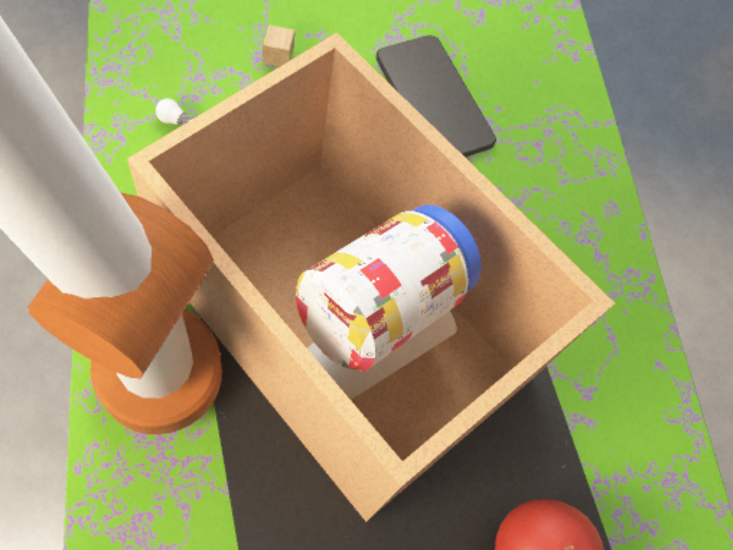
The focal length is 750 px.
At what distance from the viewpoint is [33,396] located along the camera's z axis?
1.208 meters

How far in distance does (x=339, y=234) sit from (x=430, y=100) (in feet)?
0.616

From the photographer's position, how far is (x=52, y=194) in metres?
0.357

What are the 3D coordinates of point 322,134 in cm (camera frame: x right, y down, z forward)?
(-4.2, -13.1, 70.1)

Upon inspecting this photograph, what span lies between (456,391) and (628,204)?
0.277 m

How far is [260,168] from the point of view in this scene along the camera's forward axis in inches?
26.14

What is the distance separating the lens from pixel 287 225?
2.348 ft

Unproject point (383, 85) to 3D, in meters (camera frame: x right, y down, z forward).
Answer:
(0.012, -0.147, 0.589)

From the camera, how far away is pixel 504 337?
2.159 ft

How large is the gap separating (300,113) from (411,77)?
208mm

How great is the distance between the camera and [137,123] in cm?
75.0

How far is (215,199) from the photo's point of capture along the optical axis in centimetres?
65.0

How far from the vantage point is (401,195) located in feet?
2.148

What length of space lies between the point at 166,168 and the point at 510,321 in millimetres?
306

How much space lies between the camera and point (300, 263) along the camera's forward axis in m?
0.700

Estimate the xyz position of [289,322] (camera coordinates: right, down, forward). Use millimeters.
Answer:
(-71, 43, 673)
